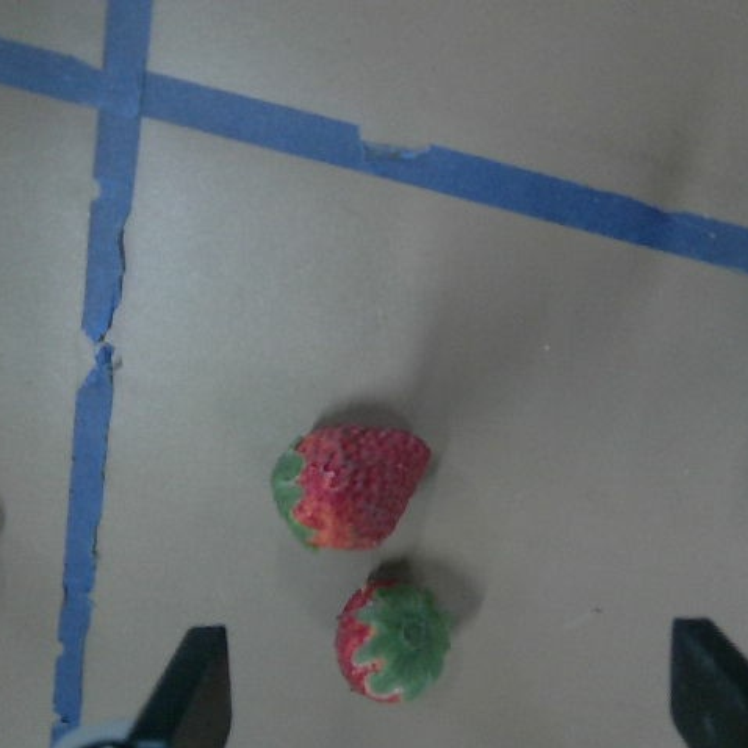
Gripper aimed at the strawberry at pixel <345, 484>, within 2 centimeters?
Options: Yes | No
No
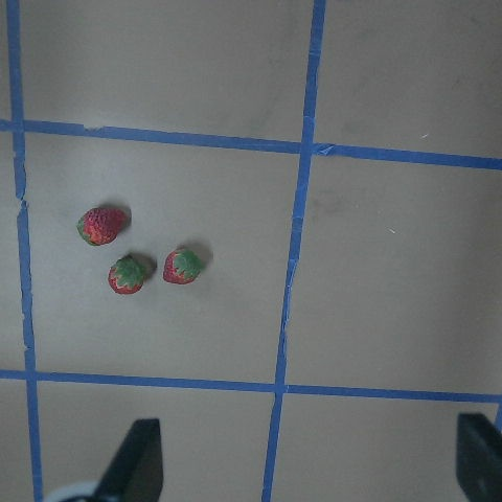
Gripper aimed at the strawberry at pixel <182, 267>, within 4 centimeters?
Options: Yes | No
No
